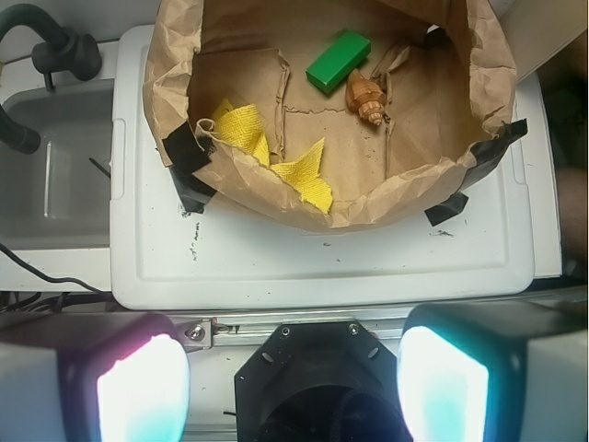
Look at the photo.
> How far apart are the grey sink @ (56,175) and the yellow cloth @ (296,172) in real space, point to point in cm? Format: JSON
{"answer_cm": 30.2}
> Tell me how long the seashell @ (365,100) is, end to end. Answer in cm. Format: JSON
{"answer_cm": 4.5}
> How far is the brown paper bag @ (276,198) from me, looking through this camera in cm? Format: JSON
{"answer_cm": 16.9}
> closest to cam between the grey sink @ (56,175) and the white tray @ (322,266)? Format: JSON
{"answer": "white tray"}
